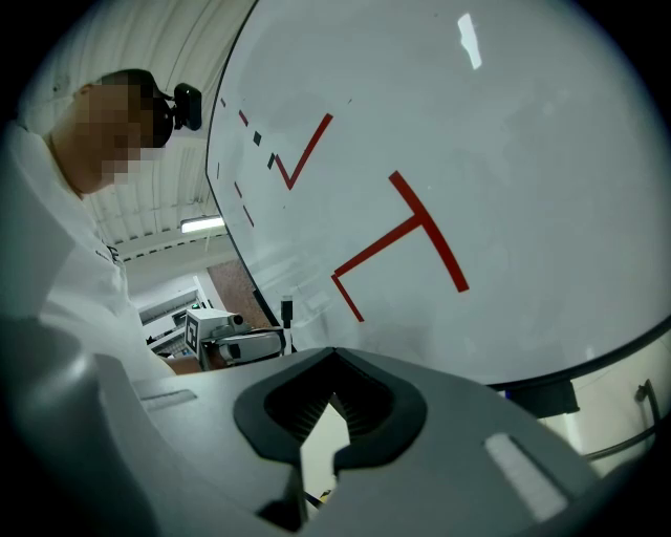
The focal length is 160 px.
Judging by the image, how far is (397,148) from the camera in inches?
4.40

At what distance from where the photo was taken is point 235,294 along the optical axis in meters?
5.107

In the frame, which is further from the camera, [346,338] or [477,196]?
[346,338]

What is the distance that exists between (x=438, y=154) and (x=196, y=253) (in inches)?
137.62

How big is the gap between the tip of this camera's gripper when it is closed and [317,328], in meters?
0.232

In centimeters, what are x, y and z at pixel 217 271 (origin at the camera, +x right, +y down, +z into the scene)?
(-453.1, 11.1, 522.5)

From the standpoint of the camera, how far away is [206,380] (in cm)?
4.3

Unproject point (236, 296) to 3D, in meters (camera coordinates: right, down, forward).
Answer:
(-3.591, 1.011, 5.107)

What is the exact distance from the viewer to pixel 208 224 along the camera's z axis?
1712 millimetres

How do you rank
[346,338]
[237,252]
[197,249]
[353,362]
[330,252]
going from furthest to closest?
[197,249], [237,252], [346,338], [330,252], [353,362]

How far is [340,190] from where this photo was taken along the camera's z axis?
0.542 feet

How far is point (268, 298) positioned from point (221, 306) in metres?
6.730

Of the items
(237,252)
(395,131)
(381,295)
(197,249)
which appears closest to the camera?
(395,131)

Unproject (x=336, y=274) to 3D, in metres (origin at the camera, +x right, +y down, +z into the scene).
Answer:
(0.000, 0.009, 0.221)

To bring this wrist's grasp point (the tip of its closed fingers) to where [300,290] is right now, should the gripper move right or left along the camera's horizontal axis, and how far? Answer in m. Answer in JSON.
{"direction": "left", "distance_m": 0.064}

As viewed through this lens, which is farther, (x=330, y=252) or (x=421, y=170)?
(x=330, y=252)

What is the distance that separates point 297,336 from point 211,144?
0.719 metres

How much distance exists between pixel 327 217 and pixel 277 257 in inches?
6.82

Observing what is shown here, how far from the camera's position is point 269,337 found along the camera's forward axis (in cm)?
17.8

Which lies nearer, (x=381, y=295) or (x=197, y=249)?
(x=381, y=295)

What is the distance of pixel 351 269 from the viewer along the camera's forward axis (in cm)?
19.8

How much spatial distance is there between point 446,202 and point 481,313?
0.106 metres

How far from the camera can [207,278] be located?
515.8cm

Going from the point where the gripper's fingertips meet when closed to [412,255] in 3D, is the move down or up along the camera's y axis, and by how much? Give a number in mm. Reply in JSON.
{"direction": "up", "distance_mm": 65}

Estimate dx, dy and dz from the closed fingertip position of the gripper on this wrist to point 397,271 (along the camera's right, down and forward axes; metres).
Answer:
(0.071, -0.050, 0.052)

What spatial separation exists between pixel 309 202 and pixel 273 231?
125 millimetres

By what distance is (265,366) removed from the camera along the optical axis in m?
0.070
